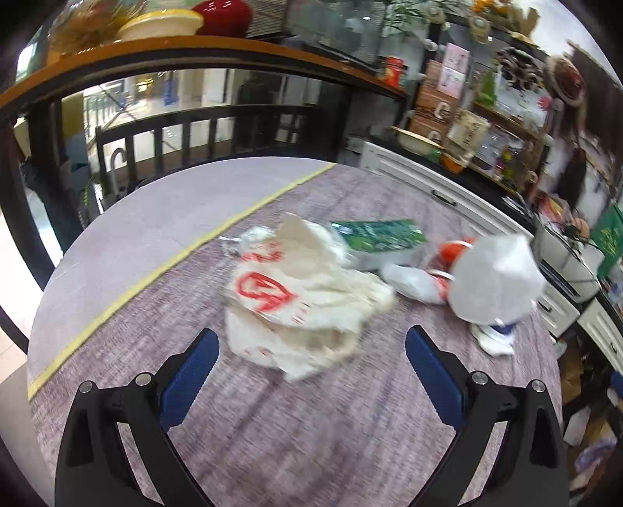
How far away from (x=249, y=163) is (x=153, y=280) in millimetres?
365

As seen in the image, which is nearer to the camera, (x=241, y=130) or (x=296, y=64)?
(x=296, y=64)

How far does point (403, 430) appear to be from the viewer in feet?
0.482

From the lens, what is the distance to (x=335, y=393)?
0.168 meters

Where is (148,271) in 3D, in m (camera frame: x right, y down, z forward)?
(-0.181, 0.010, 0.220)

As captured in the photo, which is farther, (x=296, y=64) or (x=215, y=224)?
(x=296, y=64)

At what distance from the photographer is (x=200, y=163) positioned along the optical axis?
1.008 metres

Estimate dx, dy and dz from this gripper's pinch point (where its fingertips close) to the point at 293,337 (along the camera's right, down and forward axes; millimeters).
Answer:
(-13, 19, 35)

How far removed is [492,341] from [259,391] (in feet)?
0.842

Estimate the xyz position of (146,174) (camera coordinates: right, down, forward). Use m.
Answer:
(-0.746, -0.394, 0.834)

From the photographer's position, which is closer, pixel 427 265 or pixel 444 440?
pixel 444 440

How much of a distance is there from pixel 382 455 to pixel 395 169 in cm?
95.8

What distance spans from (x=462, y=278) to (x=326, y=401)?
0.183 m

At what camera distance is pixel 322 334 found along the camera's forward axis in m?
0.173

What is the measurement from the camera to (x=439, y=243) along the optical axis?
1.229 ft

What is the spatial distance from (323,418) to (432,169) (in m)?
0.912

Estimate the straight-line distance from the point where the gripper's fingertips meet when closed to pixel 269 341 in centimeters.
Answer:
4.7

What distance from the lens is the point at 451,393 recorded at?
63 millimetres

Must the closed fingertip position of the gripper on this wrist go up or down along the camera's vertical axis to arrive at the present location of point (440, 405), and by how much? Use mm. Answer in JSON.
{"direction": "down", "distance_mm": 18}

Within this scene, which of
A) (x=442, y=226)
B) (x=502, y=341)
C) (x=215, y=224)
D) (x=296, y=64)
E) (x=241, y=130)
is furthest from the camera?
(x=241, y=130)

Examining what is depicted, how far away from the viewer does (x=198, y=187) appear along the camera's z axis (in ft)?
1.232

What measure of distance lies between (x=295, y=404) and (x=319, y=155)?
4.986ft

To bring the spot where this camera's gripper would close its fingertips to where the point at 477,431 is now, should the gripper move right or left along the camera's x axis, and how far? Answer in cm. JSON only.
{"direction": "right", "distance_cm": 4.4}

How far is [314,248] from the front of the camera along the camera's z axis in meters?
0.196

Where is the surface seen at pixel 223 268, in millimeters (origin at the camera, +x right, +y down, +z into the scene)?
(-96, 7, 247)

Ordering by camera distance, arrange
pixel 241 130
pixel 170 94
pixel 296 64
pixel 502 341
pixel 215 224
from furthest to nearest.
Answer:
pixel 241 130, pixel 170 94, pixel 296 64, pixel 215 224, pixel 502 341

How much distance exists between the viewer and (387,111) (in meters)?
1.123
